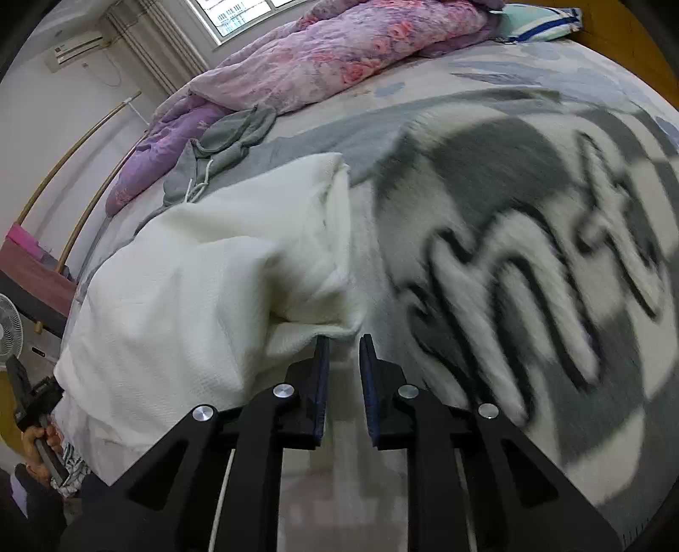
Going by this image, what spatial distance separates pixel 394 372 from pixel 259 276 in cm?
7.3

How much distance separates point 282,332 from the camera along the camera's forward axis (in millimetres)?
131

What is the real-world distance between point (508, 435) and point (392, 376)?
0.047m

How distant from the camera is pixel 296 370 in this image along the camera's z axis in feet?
0.313

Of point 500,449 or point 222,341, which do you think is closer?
point 500,449

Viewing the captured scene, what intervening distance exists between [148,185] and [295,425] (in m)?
0.949

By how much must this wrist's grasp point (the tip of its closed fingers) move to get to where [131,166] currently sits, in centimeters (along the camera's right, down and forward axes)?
(-74.1, -44.8, 53.2)

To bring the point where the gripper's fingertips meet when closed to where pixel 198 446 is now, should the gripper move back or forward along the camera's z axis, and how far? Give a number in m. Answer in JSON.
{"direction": "back", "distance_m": 0.077}

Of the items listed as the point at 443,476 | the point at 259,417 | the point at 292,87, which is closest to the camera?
the point at 443,476

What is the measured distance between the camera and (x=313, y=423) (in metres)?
0.069

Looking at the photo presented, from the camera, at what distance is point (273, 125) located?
45.7 cm

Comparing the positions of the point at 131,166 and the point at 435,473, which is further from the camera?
the point at 131,166

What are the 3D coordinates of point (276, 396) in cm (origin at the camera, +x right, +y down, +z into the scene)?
(-1.9, 3.6, 7.5)

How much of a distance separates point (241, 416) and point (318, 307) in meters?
0.075

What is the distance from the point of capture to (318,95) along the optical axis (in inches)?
16.47

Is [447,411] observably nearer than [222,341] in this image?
Yes

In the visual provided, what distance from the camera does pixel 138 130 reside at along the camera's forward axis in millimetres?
1875

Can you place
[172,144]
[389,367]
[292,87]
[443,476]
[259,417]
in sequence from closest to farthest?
1. [443,476]
2. [259,417]
3. [389,367]
4. [292,87]
5. [172,144]

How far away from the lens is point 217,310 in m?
0.113

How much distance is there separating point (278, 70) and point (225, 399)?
2.189ft

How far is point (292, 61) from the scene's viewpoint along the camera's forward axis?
0.457 m

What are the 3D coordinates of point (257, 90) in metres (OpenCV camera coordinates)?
(-0.190, -0.449, 0.479)

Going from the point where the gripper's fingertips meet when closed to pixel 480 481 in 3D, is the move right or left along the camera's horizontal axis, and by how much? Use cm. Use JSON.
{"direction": "right", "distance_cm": 3.6}

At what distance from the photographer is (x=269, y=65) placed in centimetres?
47.7

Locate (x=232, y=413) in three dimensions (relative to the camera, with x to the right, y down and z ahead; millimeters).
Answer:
(-33, 42, 71)

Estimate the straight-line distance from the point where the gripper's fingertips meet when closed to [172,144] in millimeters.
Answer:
838

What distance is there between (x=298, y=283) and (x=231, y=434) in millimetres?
80
